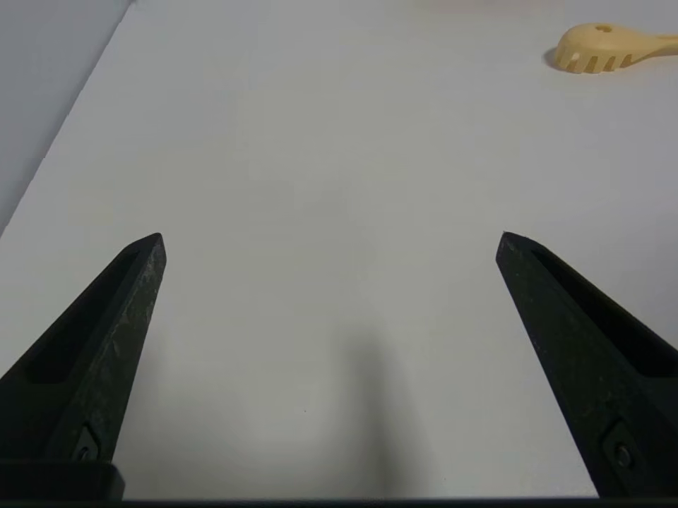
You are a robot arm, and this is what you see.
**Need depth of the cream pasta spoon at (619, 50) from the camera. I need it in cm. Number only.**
31.1

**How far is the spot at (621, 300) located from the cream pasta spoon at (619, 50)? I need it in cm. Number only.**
18.9

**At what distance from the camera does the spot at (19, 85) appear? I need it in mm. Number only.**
338

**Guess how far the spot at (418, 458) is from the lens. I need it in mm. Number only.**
180

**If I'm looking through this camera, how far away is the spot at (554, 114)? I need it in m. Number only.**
0.300

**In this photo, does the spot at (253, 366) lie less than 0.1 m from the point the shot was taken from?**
no

